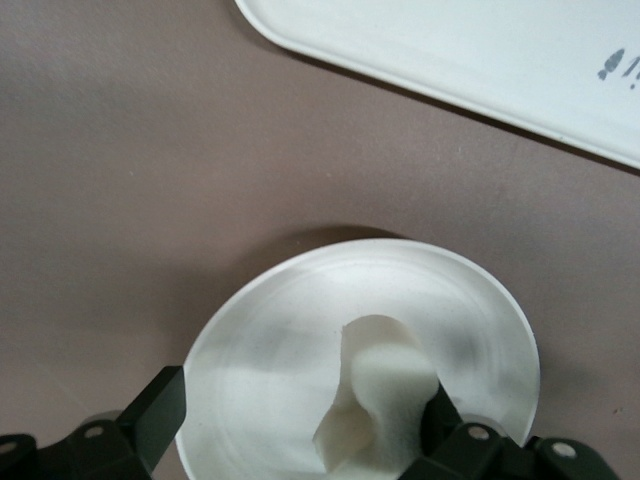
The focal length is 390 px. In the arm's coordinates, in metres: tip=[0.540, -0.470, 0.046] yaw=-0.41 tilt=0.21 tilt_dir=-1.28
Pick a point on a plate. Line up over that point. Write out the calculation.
Plate: pixel (280, 320)
Going straight down, the gripper lands at: (293, 350)
Offset right in the image: about -0.006 m
Offset up in the image: about 0.018 m
Image right, in the arm's axes = (cos(yaw), sin(yaw)) = (cos(-0.41), sin(-0.41)) = (0.917, -0.399)
Image up, in the arm's axes = (-sin(yaw), cos(yaw)) = (0.399, 0.917)
Move = offset right * image right + offset up * image up = -0.006 * (0.917, -0.399) + 0.018 * (0.399, 0.917) = (0.002, 0.019) m
New position = tip + move = (0.540, -0.470) + (0.002, 0.019) = (0.542, -0.451) m
Distance to move = sqrt(0.002^2 + 0.019^2) = 0.019 m
Lined up to begin with (within 0.02 m)? 0.019 < 0.02, so yes
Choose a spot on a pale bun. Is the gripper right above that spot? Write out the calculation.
Pale bun: pixel (384, 385)
Going straight down, the gripper lands at: (293, 350)
Offset right in the image: about 0.028 m
Offset up in the image: about 0.021 m, after correcting for the viewing angle (in raw pixels, the point is below the landing spot)
Image right, in the arm's axes = (cos(yaw), sin(yaw)) = (cos(-0.41), sin(-0.41)) = (0.917, -0.399)
Image up, in the arm's axes = (-sin(yaw), cos(yaw)) = (0.399, 0.917)
Move = offset right * image right + offset up * image up = 0.028 * (0.917, -0.399) + 0.021 * (0.399, 0.917) = (0.034, 0.008) m
New position = tip + move = (0.540, -0.470) + (0.034, 0.008) = (0.574, -0.462) m
Distance to move = sqrt(0.034^2 + 0.008^2) = 0.035 m
Lined up (within 0.02 m)? 0.035 >= 0.02, so no
